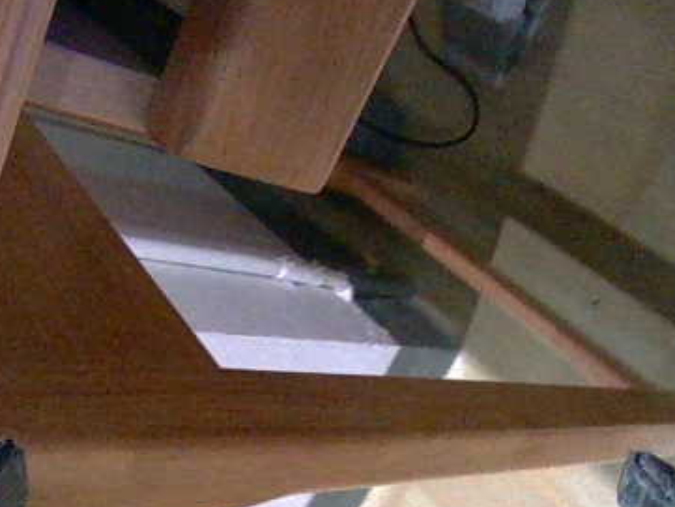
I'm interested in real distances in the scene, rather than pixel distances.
Input: How far from the point at (503, 154) is the point at (270, 159)?
Output: 78.3 centimetres
Input: How far from the point at (470, 15) is the point at (526, 163)?
Output: 22.1 centimetres
Input: How far from the point at (367, 448) is the point at (176, 77)?
Output: 19.3 centimetres
